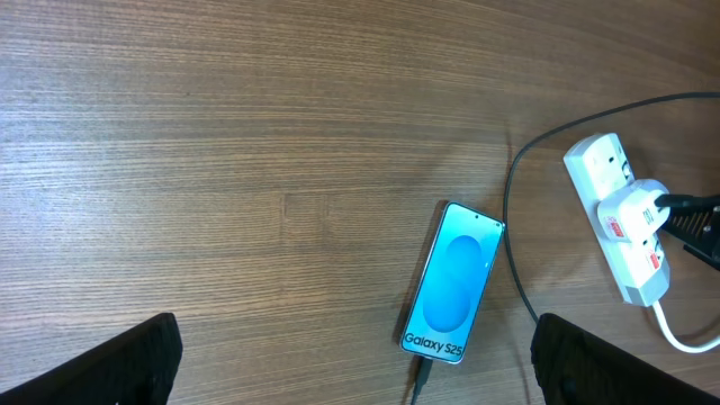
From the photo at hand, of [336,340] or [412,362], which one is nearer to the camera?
[336,340]

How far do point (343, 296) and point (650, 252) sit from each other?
356 millimetres

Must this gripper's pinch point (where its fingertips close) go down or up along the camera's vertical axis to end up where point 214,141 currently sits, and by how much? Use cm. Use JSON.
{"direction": "up", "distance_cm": 8.3}

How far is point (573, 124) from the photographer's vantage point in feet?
1.31

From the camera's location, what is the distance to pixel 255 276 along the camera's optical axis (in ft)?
0.98

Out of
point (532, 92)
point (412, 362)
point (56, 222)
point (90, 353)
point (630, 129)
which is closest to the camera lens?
point (90, 353)

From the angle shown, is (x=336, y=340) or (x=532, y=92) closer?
(x=336, y=340)

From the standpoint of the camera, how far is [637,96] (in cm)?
42.9

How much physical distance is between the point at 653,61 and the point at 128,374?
0.58 meters

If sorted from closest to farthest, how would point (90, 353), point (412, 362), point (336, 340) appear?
point (90, 353)
point (336, 340)
point (412, 362)

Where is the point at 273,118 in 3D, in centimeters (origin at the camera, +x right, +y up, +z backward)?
(-7.1, 7.0, -29.9)

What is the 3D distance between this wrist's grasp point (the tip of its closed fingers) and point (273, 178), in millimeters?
224

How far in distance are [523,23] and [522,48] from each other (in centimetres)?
2.7

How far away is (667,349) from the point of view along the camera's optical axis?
18.15 inches

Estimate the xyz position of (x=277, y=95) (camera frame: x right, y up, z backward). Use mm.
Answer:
(-68, 89, -299)

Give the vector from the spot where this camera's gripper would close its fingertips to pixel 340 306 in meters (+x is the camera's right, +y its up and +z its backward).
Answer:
(-0.017, -0.057, -0.227)

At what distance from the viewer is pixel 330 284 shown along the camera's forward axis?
31.9 centimetres

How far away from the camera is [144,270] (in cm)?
27.3

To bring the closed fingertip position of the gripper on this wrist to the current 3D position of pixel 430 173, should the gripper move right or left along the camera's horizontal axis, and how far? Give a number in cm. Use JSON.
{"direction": "right", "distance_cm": 6.7}

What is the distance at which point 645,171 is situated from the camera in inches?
17.23

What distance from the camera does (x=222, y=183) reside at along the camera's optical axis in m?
0.29

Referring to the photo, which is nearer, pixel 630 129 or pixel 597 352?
pixel 597 352

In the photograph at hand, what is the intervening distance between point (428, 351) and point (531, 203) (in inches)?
7.38

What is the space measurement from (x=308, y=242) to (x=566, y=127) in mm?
305

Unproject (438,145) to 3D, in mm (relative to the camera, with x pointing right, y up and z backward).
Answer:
(74, 55, -347)

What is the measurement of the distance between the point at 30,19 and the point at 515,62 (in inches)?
15.92

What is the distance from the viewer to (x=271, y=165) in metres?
0.30
